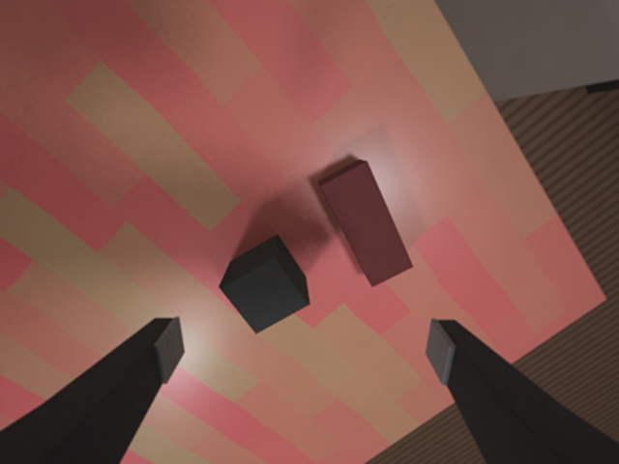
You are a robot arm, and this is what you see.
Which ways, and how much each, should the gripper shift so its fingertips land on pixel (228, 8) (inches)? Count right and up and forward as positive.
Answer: [-2, 5, 3]
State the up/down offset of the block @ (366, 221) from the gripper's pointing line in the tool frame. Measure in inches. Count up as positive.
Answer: 1
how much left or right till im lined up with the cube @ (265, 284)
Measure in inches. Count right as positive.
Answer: -1
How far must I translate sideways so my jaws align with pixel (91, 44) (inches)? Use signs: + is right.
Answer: -4
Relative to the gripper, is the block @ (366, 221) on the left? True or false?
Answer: False
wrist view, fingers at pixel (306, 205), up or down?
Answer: up
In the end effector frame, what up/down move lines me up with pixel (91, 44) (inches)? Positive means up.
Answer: 5
